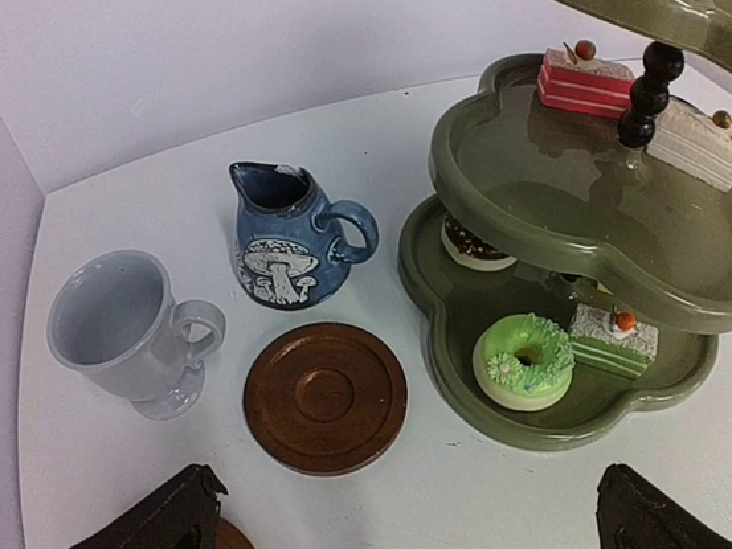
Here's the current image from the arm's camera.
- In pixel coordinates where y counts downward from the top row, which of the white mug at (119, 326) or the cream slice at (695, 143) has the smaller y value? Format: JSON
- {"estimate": "the cream slice"}
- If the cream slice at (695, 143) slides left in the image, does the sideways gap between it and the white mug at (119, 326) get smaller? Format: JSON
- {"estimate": "yes"}
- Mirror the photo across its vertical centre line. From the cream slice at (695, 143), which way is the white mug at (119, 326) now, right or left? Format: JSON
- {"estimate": "right"}
